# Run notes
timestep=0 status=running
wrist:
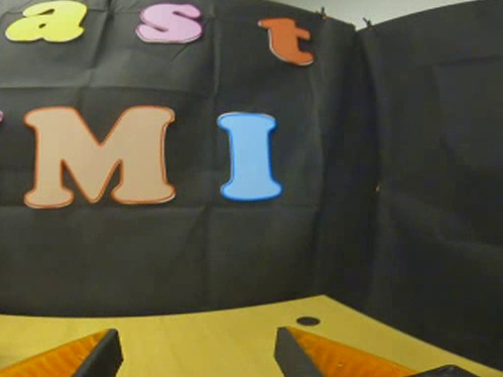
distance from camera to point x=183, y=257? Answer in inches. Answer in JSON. {"result_in": 28.0}
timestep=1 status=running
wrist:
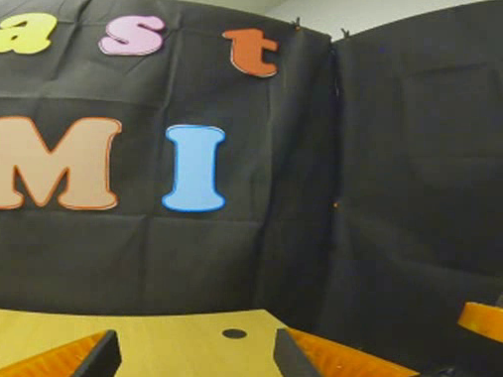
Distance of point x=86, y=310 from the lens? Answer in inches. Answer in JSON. {"result_in": 25.8}
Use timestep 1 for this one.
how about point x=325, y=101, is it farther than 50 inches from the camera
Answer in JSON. {"result": false}
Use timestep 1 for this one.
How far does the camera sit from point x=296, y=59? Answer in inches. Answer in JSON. {"result_in": 38.8}
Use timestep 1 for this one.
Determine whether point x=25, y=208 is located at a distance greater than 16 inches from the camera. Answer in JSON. {"result": true}
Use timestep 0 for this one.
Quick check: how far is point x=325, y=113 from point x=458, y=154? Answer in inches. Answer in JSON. {"result_in": 16.7}
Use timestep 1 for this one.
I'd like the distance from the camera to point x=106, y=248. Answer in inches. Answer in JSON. {"result_in": 27.0}
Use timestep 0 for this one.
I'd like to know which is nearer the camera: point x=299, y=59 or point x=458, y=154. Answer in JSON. {"result": "point x=458, y=154"}
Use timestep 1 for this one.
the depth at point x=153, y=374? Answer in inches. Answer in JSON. {"result_in": 17.7}
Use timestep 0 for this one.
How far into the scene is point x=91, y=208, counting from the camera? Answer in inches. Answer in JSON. {"result_in": 24.6}
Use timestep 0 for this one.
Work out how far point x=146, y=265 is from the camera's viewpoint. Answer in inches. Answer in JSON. {"result_in": 26.6}
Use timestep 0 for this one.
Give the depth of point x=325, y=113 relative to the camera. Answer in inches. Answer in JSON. {"result_in": 36.0}
